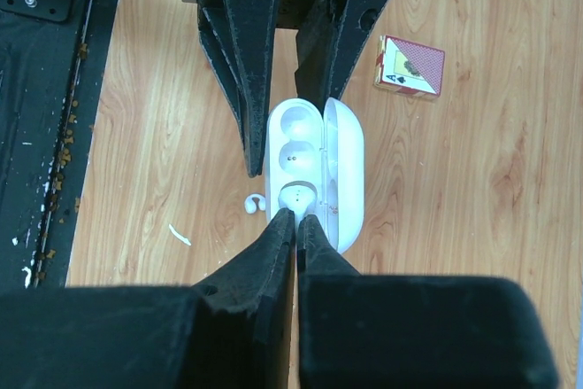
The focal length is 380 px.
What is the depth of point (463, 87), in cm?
54.4
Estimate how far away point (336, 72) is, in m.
0.16
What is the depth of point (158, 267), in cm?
43.5
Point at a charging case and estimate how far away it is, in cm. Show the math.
Location: (315, 144)
Opposite edges: (264, 175), (364, 175)
Size in pixels = 364 - 264 = 100 px
Physical size ~ 4.2 cm
Depth = focal length * physical size / size in pixels = 380 * 4.2 / 100 = 16.0 cm
